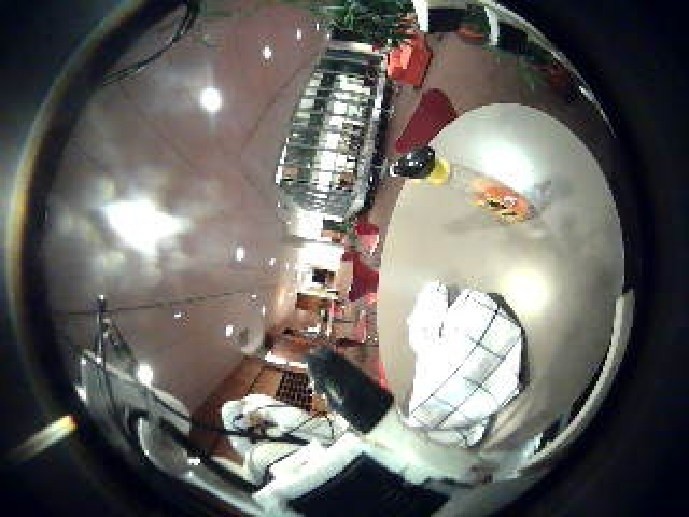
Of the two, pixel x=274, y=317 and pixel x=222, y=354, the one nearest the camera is pixel x=222, y=354.
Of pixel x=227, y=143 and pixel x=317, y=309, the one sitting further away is pixel x=317, y=309.
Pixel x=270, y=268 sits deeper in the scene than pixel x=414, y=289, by 4.56 m.
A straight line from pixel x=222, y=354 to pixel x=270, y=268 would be 2.94 m long.
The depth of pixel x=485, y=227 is 0.27 m.
